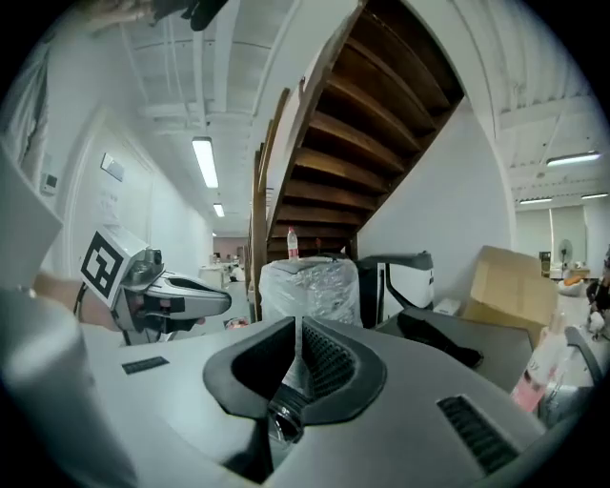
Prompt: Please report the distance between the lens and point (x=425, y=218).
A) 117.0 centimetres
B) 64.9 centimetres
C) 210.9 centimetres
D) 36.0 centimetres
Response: A

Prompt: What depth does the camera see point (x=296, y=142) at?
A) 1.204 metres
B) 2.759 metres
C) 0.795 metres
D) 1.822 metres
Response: C

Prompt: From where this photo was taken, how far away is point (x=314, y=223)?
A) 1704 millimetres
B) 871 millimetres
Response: A

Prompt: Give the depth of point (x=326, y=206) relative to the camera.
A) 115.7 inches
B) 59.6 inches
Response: B

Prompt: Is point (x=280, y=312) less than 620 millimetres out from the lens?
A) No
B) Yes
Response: A

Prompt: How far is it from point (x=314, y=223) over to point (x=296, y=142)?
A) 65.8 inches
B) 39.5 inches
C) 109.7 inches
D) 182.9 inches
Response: B

